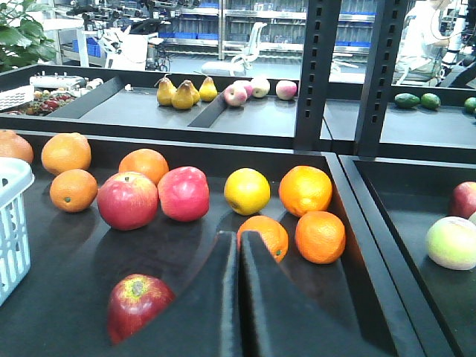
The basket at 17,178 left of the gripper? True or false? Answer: True.
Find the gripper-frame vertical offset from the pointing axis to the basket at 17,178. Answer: 9.8 centimetres down.
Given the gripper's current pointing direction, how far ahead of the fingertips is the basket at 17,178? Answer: 30.5 centimetres.
